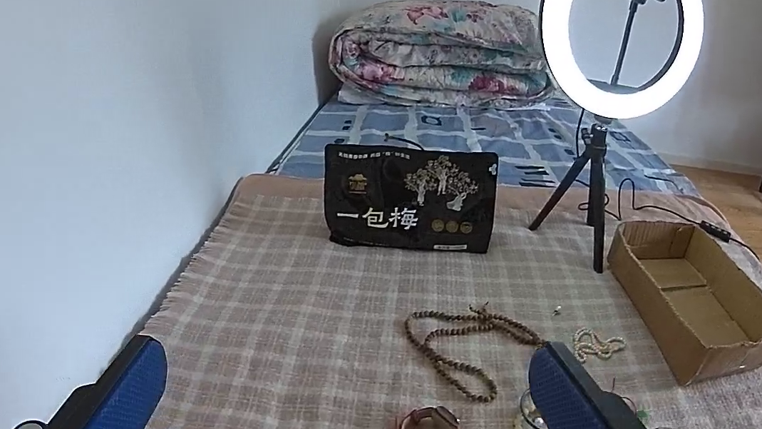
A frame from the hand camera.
Is the black snack bag's width bigger than 220 mm?
[1] No
[2] Yes
[1] No
Could you tell me how far apart the red-strap watch at pixel (442, 415) and the cardboard box at pixel (711, 322) really are?
[1] 401 mm
[2] 592 mm
[3] 184 mm
[4] 272 mm
[1] 401 mm
wondering how long the black snack bag is
[1] 68 mm
[2] 435 mm
[3] 235 mm
[4] 126 mm
[3] 235 mm
